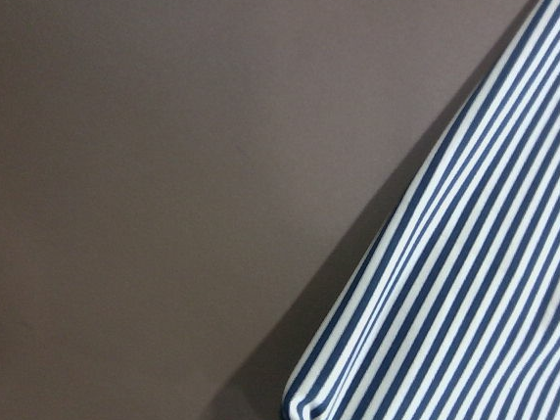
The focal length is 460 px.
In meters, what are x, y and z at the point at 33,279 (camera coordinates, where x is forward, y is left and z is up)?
(0.177, 0.097, -0.027)

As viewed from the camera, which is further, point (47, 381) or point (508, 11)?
point (508, 11)

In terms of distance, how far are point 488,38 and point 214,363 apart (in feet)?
0.576

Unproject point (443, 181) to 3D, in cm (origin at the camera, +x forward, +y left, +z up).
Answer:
(18.8, -6.7, 1.2)

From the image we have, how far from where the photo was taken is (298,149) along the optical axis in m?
0.187

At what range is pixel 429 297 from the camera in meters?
0.184

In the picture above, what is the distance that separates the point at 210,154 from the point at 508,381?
152mm

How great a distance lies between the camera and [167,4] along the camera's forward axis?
0.620 feet

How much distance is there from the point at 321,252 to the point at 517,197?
0.086 meters

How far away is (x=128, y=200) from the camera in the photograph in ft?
0.595

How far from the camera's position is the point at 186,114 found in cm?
18.6

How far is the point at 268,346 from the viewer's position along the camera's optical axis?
179 millimetres

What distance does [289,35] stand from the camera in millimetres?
190

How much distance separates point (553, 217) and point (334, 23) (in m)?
0.123

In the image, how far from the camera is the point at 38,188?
0.180 m

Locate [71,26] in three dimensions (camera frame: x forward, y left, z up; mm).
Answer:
(186, 85, 75)

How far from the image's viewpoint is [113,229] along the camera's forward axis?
0.591 ft

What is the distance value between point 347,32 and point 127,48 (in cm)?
9.1

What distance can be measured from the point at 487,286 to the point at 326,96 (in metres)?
0.102
